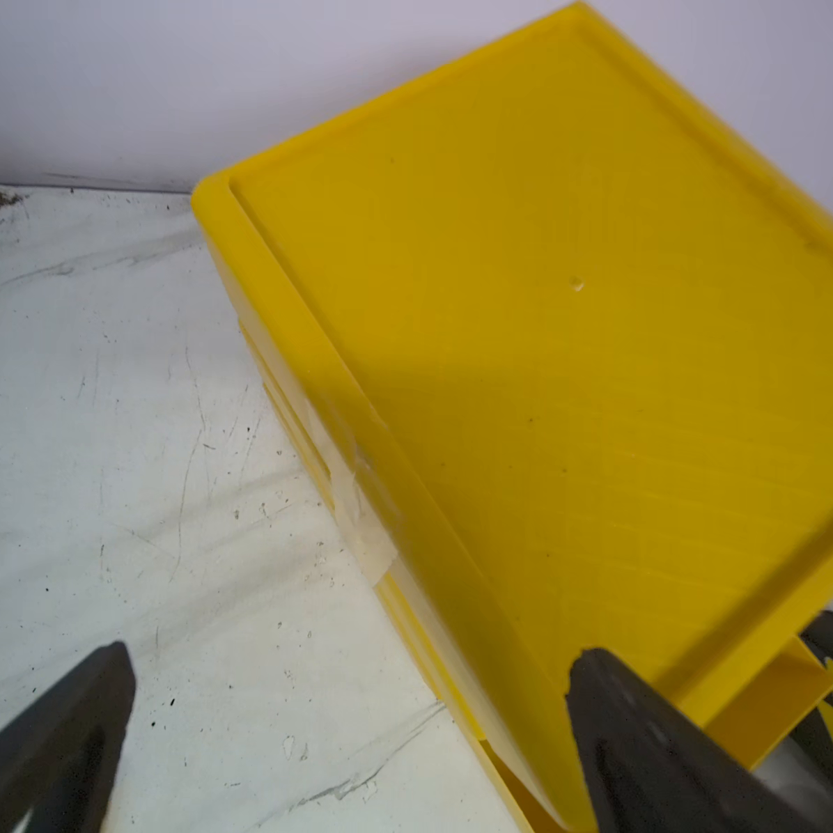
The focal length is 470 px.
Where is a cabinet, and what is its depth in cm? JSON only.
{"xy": [603, 324], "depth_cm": 14.8}
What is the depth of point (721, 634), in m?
0.12
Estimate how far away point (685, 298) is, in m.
0.15
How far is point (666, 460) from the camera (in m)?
0.13
